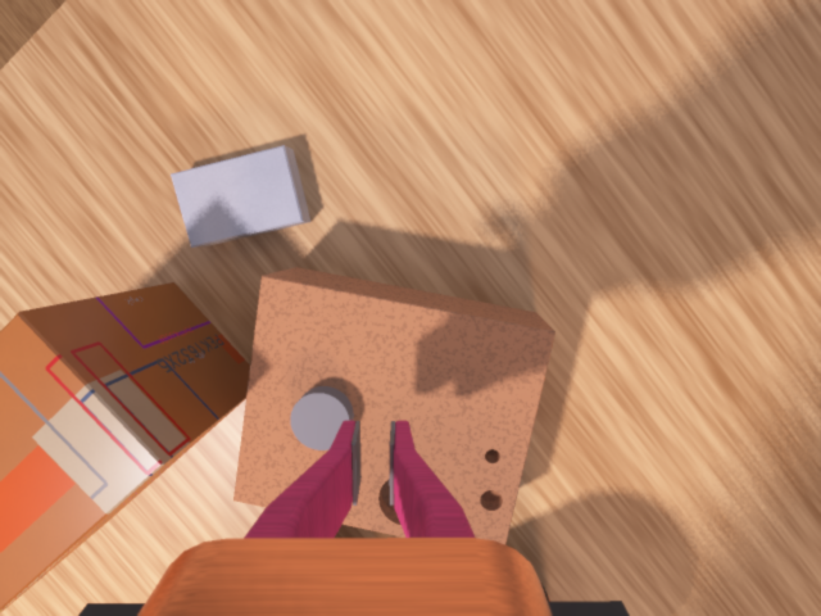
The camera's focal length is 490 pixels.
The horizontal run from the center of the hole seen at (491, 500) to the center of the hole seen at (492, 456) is 2 cm.
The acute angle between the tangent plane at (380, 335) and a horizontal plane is 0°.
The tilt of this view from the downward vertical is 10°.
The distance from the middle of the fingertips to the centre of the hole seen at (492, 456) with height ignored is 5 cm.
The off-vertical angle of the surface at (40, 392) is 90°.
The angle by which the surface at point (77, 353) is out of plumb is 0°.
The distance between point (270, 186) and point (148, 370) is 10 cm.
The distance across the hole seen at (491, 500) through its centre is 1 cm.
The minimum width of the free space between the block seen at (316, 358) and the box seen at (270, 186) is 2 cm.
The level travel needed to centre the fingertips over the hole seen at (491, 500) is 6 cm.
